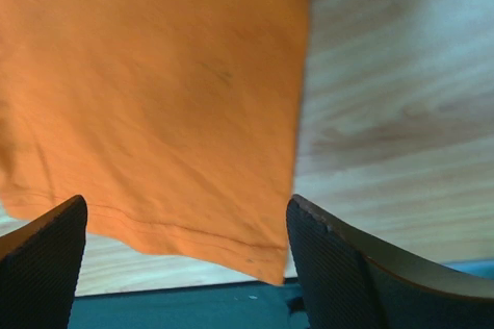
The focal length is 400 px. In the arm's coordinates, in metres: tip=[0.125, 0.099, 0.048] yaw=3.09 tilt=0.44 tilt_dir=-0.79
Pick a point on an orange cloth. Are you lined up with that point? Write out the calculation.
Orange cloth: at (106, 53)
Where the gripper would land: (214, 158)
Error right in the image ≈ -0.047 m
Error up in the image ≈ 0.043 m
Image right, in the arm's axes = (cos(yaw), sin(yaw)) = (cos(3.09), sin(3.09)) = (-0.999, 0.052)
Image up, in the arm's axes = (-sin(yaw), cos(yaw)) = (-0.052, -0.999)
Move = error right * image right + error up * image up = -0.047 * (-0.999, 0.052) + 0.043 * (-0.052, -0.999) = (0.045, -0.045) m
New position = tip + move = (0.125, 0.099) + (0.045, -0.045) = (0.170, 0.054) m
Distance to move = sqrt(0.045^2 + (-0.045)^2) = 0.064 m
Lined up (within 0.02 m)? 0.064 >= 0.02, so no
